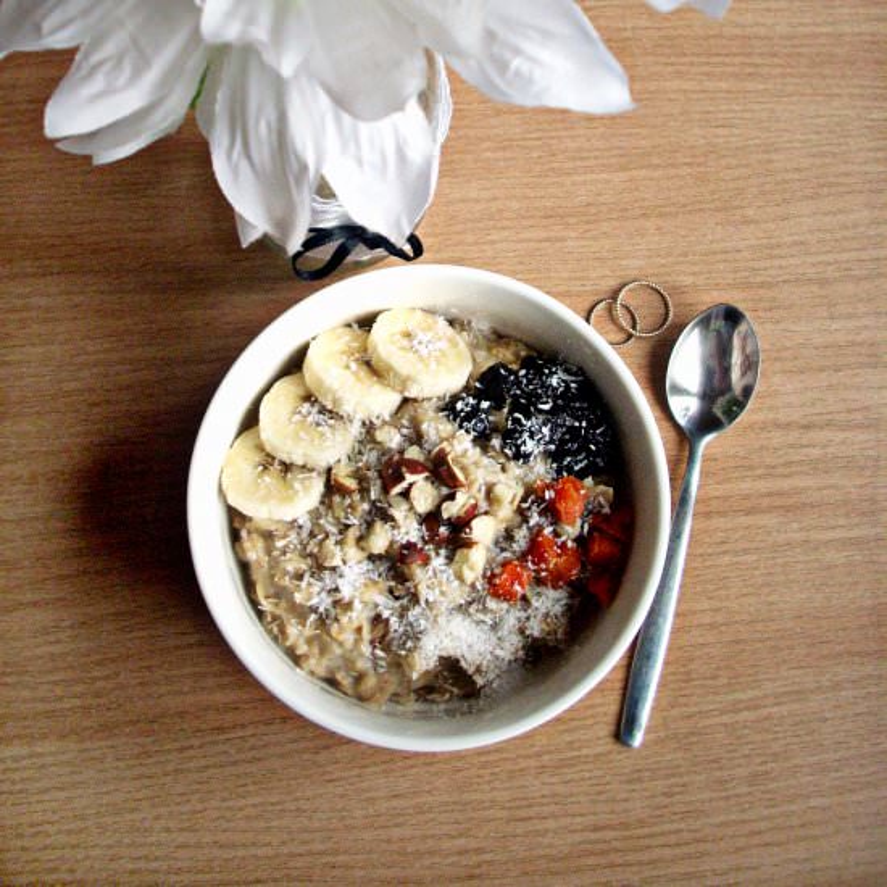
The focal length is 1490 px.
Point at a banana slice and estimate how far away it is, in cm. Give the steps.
Position in the image: (418, 353)
Edge pixels: (373, 326), (466, 379)
Span in the image = sqrt((466 - 373)^2 + (379 - 326)^2) = 107 px
True span: about 3.4 cm
Depth = focal length * true span / span in the image = 1490 * 3.4 / 107 = 47.3 cm
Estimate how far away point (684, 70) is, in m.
0.53
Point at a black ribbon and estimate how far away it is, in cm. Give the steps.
Position in the image: (349, 247)
Edge pixels: (292, 257), (420, 241)
Span in the image = sqrt((420 - 292)^2 + (257 - 241)^2) = 129 px
True span: about 4.1 cm
Depth = focal length * true span / span in the image = 1490 * 4.1 / 129 = 47.4 cm
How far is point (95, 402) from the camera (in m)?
0.51
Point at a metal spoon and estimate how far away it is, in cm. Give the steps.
Position in the image: (700, 415)
Edge pixels: (629, 744), (729, 305)
Span in the image = sqrt((729 - 629)^2 + (744 - 305)^2) = 450 px
True span: about 15.4 cm
Depth = focal length * true span / span in the image = 1490 * 15.4 / 450 = 51.0 cm
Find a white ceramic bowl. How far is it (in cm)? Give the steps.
Position in the image: (516, 323)
Edge pixels: (424, 265), (434, 749)
Span in the image = sqrt((434 - 424)^2 + (749 - 265)^2) = 484 px
True span: about 15.2 cm
Depth = focal length * true span / span in the image = 1490 * 15.2 / 484 = 46.8 cm
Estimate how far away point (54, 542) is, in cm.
50.1
